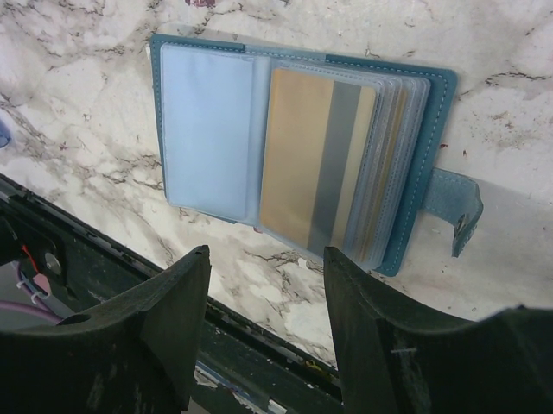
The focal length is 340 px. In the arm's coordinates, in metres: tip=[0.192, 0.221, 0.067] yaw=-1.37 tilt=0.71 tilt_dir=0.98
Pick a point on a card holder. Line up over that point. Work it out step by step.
Card holder: at (308, 147)
Going straight down, the gripper lands at: (301, 225)
Error right in the image ≈ 0.003 m
Error up in the image ≈ 0.042 m
Image right, in the arm's axes = (cos(yaw), sin(yaw)) = (cos(-1.37), sin(-1.37)) = (0.199, -0.980)
Image up, in the arm's axes = (-sin(yaw), cos(yaw)) = (0.980, 0.199)
Move = error right × image right + error up × image up = 0.003 × (0.199, -0.980) + 0.042 × (0.980, 0.199) = (0.042, 0.005) m
Goal = tip + move = (0.192, 0.221) + (0.042, 0.005) = (0.234, 0.226) m
Length of the move = √(0.042² + 0.005²) = 0.042 m
Lined up already (within 0.02 m)? 0.042 ≥ 0.02, so no
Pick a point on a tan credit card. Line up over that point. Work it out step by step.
Tan credit card: at (320, 116)
Going straight down, the gripper lands at: (301, 225)
Error right in the image ≈ 0.009 m
Error up in the image ≈ 0.056 m
Image right, in the arm's axes = (cos(yaw), sin(yaw)) = (cos(-1.37), sin(-1.37)) = (0.199, -0.980)
Image up, in the arm's axes = (-sin(yaw), cos(yaw)) = (0.980, 0.199)
Move = error right × image right + error up × image up = 0.009 × (0.199, -0.980) + 0.056 × (0.980, 0.199) = (0.057, 0.002) m
Goal = tip + move = (0.192, 0.221) + (0.057, 0.002) = (0.249, 0.223) m
Length of the move = √(0.057² + 0.002²) = 0.057 m
Lined up already (within 0.02 m)? 0.057 ≥ 0.02, so no
